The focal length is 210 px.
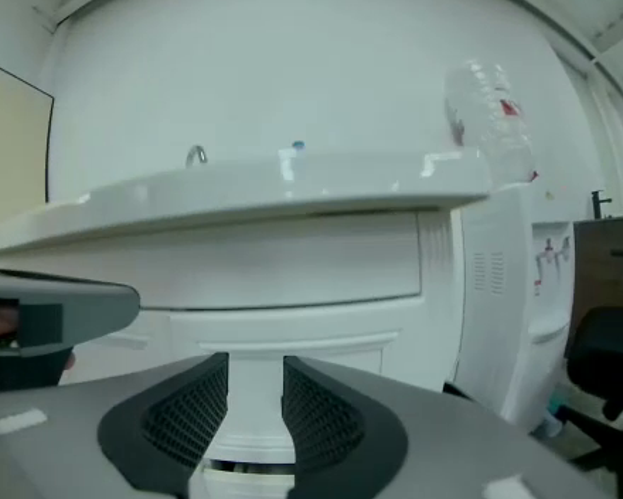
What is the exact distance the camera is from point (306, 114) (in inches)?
27.01

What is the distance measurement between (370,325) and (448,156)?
0.190 m

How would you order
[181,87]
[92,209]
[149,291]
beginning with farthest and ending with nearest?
[181,87]
[149,291]
[92,209]

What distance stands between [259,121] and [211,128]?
176 millimetres

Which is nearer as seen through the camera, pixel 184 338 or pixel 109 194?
pixel 109 194

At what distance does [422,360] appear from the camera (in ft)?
0.811

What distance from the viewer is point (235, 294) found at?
22.1 cm

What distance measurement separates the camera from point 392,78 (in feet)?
2.375

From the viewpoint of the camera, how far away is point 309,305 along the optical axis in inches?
9.15

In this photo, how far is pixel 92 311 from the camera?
0.220ft

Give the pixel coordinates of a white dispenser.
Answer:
(509, 279)

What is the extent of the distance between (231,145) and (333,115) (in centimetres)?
36.9

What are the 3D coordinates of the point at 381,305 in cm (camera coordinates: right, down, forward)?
(8.0, 6.2, 23.8)

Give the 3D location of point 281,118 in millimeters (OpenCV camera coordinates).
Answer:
(-88, -456, 676)

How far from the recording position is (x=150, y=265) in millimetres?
206

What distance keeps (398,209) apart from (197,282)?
23.9 centimetres

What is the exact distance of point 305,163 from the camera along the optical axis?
17.9 centimetres

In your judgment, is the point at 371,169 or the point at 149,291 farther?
the point at 149,291
